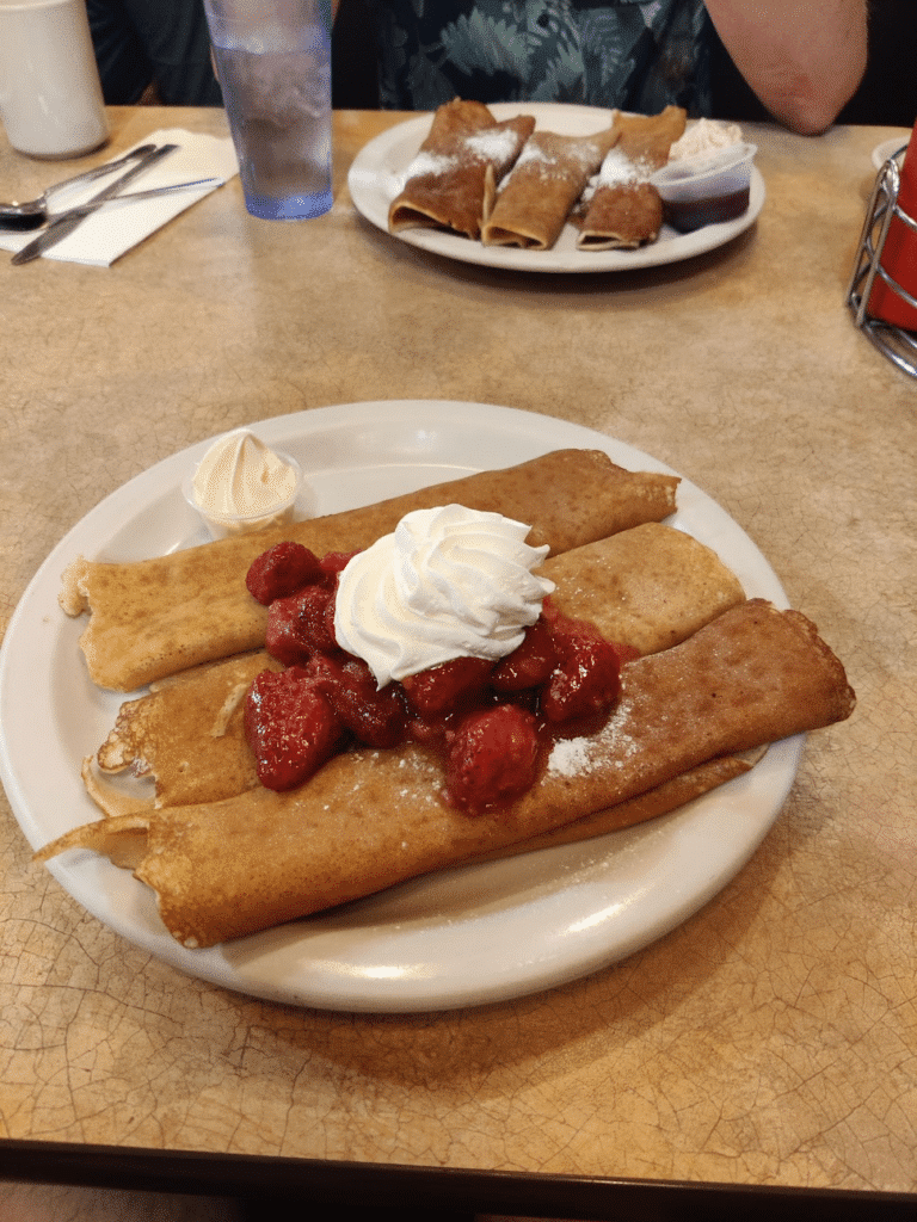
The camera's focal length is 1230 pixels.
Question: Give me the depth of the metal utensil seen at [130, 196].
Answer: around 30.0 inches

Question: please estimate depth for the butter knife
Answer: around 29.2 inches

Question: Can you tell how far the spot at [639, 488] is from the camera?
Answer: around 19.8 inches

